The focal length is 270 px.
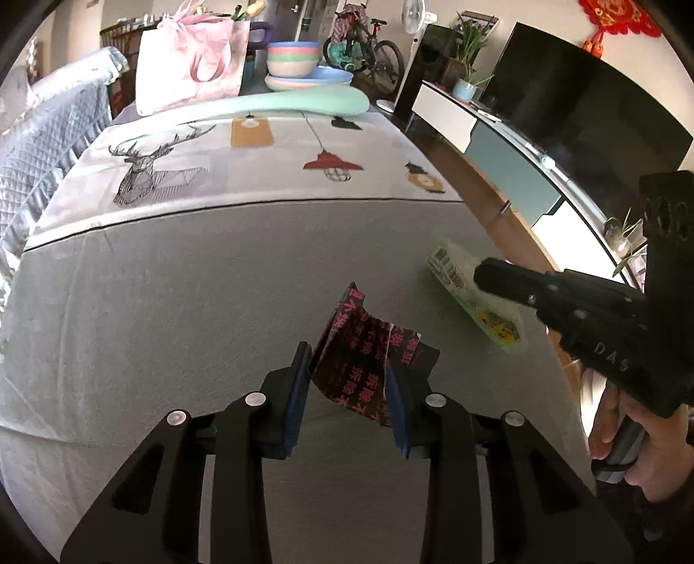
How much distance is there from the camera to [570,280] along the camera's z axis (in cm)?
12.3

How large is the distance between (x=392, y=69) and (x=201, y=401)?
2.728 m

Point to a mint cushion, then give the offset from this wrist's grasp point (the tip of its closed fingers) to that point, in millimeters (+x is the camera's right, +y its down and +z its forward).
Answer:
(278, 104), offset (-117, -336, 237)

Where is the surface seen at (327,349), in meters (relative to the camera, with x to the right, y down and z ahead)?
(-0.009, 0.030, 0.117)

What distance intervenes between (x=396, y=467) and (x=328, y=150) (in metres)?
0.359

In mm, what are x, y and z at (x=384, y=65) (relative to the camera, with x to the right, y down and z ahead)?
(352, -2085, 1913)

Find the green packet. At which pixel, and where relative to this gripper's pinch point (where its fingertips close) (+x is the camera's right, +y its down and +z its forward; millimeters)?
(473,295), offset (77, -27, 19)

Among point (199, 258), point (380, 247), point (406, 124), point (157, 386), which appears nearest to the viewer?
point (157, 386)

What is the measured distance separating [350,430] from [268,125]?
408 mm

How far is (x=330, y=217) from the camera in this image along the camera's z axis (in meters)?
0.251

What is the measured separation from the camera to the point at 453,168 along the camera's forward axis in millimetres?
1454

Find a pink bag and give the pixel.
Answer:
(191, 57)

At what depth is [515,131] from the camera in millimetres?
1006

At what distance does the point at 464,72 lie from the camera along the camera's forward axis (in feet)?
3.485

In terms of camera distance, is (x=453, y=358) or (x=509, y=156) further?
(x=509, y=156)

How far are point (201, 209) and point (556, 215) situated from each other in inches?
45.41

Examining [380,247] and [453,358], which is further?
[380,247]

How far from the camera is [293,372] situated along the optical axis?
94 millimetres

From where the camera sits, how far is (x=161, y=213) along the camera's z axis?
20.3 centimetres

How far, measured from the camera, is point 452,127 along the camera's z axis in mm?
1217
